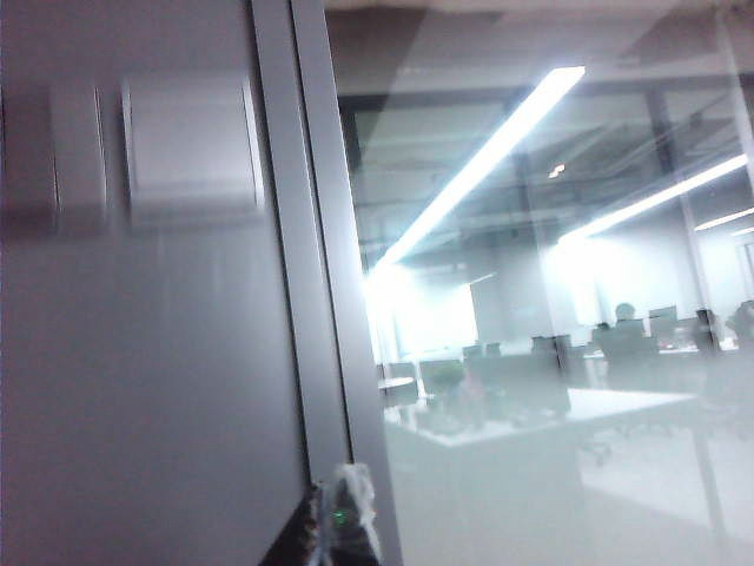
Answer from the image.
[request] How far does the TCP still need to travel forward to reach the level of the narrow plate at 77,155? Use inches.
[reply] 10.6 in
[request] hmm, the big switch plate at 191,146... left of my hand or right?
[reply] left
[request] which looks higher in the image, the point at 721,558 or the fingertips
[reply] the fingertips
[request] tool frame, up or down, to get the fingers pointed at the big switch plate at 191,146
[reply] down
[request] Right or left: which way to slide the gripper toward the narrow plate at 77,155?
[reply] left
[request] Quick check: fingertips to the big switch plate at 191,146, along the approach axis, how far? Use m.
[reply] 0.296 m
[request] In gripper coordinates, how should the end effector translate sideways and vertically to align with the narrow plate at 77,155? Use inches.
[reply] 7.6 in to the left, then 1.2 in down
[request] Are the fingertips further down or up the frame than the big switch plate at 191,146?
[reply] down
